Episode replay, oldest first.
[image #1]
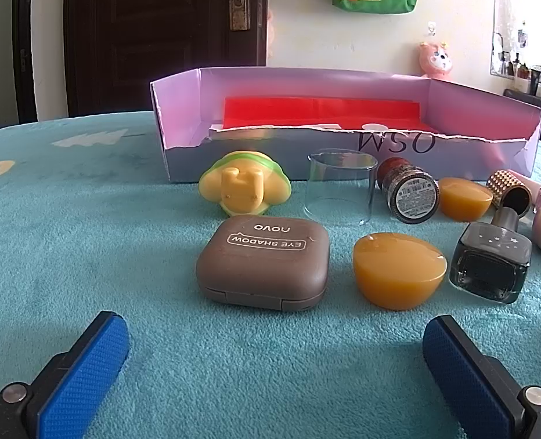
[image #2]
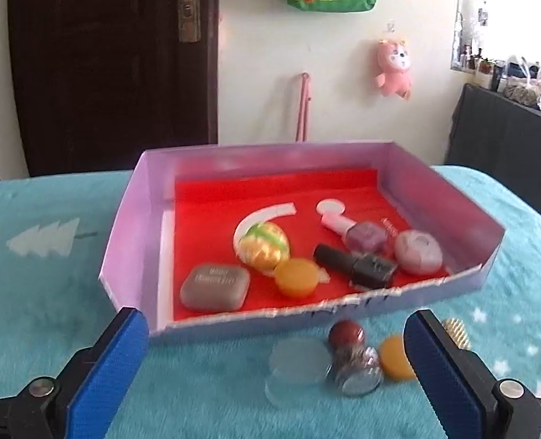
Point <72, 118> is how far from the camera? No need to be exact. 1050 mm
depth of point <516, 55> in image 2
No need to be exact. 1313 mm
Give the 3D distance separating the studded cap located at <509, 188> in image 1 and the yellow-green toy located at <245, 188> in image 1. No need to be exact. 161 mm
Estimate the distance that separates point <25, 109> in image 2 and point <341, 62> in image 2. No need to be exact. 1219 mm
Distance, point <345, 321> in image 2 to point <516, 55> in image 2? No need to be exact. 1801 mm
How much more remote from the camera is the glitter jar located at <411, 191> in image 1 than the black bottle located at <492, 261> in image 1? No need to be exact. 60 mm
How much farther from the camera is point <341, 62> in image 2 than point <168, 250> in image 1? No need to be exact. 1103 mm
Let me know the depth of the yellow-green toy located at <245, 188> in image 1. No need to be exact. 170 mm
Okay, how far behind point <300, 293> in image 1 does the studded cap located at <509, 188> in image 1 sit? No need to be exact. 69 mm
